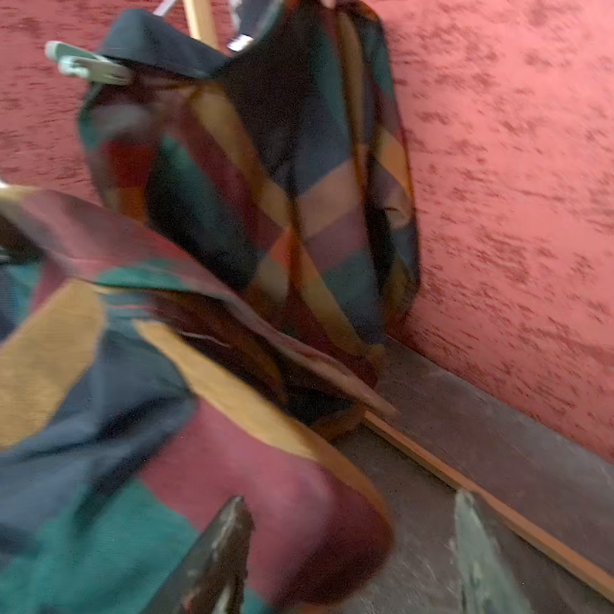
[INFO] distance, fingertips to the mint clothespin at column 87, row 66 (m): 0.332
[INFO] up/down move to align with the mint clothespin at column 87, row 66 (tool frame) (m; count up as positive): 0.098
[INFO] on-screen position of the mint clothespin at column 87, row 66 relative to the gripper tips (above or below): above
